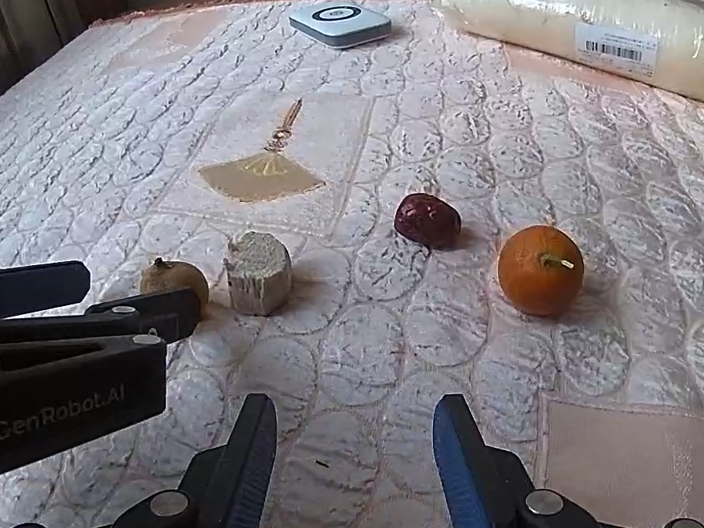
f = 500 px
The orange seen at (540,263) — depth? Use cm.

I'd say 16.2 cm.

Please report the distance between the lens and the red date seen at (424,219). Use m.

Roughly 0.202 m.

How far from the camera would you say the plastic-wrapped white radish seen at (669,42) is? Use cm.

About 24.8 cm.

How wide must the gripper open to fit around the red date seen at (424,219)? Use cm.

Maybe 2.8 cm.

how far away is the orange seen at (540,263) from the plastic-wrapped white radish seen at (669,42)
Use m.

Somewhere around 0.230 m.

